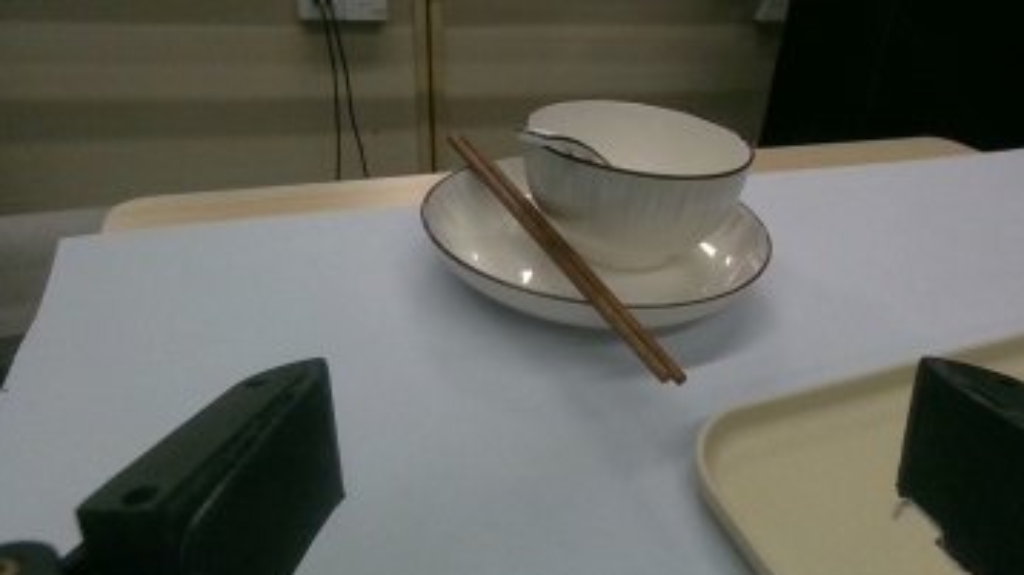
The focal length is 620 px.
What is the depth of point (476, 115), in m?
1.53
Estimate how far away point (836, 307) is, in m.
0.34
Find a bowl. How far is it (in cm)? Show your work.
Location: (636, 210)
Opposite edges: (527, 173), (737, 199)
Apparent size = √((737 − 527)² + (199 − 173)²) = 212 px
Actual size ≈ 10.0 cm
Distance = focal length × actual size / apparent size = 620 × 10.0 / 212 = 29.2 cm
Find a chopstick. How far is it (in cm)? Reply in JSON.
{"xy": [665, 367], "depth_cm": 22.6}
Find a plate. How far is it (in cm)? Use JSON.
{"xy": [733, 267], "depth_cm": 32.5}
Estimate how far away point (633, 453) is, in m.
0.23
